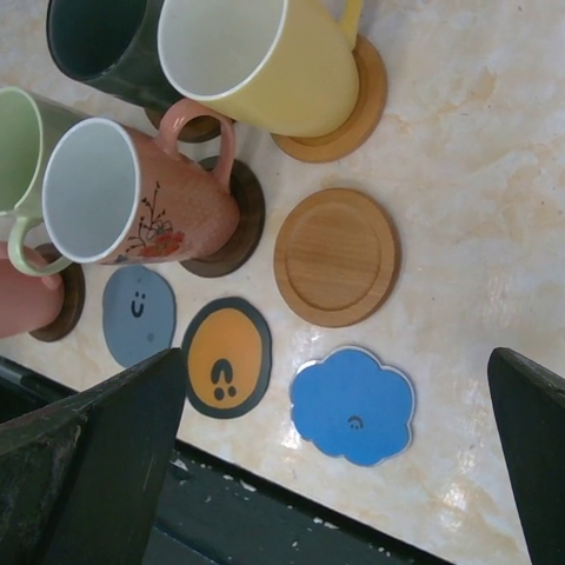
<question>Find: distance between gripper tips and the wooden coaster @ x=337, y=240. Measure in centimetres.</question>
<answer>19 centimetres</answer>
<question>What lateral offset separates the dark coaster @ x=230, y=258 from the gripper's fingertips, in centimetres?</question>
<answer>Left 8 centimetres</answer>
<question>Robot self-check: advance 9 centimetres in gripper direction; still short of the dark coaster @ x=230, y=258?</question>
<answer>Yes</answer>
<question>What distance lies between the pale green cup and the tips of the gripper, in centimetres?</question>
<answer>35 centimetres</answer>
